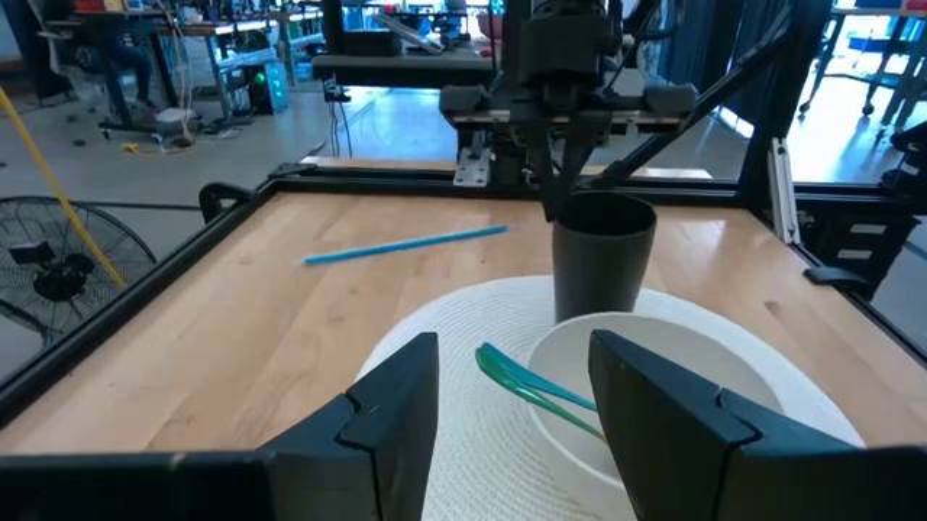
what's the forward distance to the black cup from the fingertips along the approach axis
A: 0.187 m B: 0.085 m C: 0.278 m D: 0.126 m
C
what's the forward distance to the spoon located at x=490, y=368 from the fingertips along the approach axis
A: 0.035 m B: 0.067 m C: 0.126 m D: 0.019 m
C
Does the black cup lie left or right of the jaws?
A: left B: right
B
Point the gripper at the spoon located at x=490, y=368: going by the camera picture, up or down?
A: down B: up
A
